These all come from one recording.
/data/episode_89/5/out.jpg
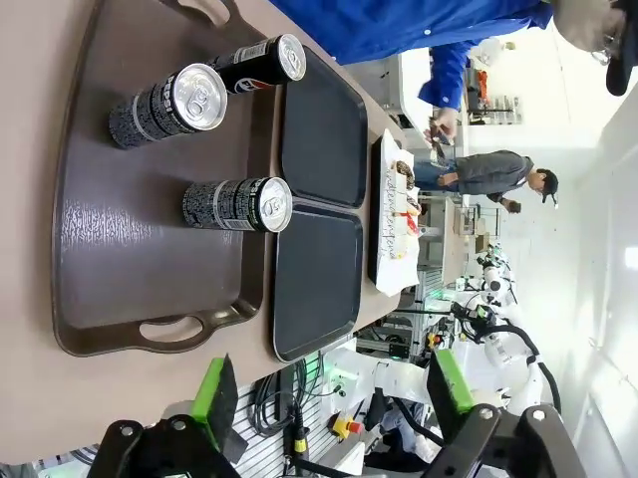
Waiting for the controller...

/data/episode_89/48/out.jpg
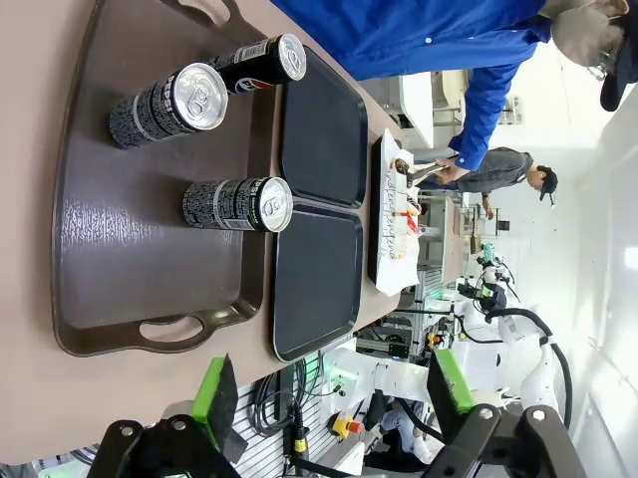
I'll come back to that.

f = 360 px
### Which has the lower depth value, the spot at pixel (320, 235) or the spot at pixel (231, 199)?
the spot at pixel (231, 199)

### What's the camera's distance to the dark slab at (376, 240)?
917 mm

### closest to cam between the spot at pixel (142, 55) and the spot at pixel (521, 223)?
the spot at pixel (142, 55)

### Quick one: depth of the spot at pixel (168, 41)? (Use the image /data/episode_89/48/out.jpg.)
331 mm

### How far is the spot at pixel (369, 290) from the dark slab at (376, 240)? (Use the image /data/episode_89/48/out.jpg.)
130 mm

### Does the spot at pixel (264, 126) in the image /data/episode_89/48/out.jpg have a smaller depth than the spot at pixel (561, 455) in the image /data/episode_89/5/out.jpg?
no

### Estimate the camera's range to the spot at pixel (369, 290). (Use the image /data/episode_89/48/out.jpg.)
923 mm

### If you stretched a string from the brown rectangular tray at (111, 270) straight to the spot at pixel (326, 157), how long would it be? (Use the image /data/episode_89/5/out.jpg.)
460 mm

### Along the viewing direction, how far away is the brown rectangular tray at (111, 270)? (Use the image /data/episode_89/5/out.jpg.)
303 mm

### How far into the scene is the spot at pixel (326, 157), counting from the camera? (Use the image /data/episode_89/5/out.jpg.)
666 mm

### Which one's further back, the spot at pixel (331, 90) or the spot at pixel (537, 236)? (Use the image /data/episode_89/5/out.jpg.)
the spot at pixel (537, 236)

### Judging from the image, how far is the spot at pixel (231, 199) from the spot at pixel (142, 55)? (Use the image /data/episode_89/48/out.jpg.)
185 mm

